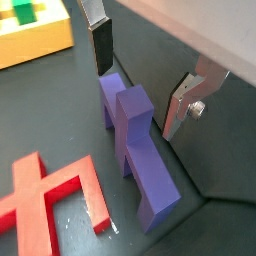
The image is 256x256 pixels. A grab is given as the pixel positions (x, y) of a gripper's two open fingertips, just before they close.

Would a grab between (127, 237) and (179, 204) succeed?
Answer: No

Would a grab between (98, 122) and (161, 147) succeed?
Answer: Yes

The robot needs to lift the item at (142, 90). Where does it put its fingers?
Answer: [[104, 135], [158, 115]]

